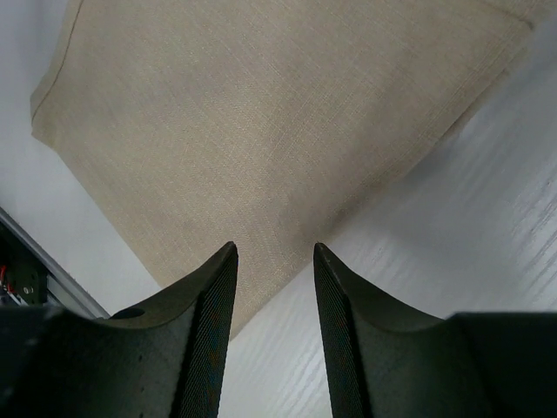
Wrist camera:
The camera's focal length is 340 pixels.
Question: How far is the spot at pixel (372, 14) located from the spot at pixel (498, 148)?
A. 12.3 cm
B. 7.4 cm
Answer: B.

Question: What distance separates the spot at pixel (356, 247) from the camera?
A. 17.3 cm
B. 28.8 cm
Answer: A.

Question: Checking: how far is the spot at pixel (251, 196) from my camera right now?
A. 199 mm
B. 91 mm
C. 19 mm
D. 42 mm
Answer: A.

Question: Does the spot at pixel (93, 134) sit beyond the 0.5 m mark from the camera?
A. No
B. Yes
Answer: A.

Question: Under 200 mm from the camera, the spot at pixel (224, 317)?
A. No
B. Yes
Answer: B.

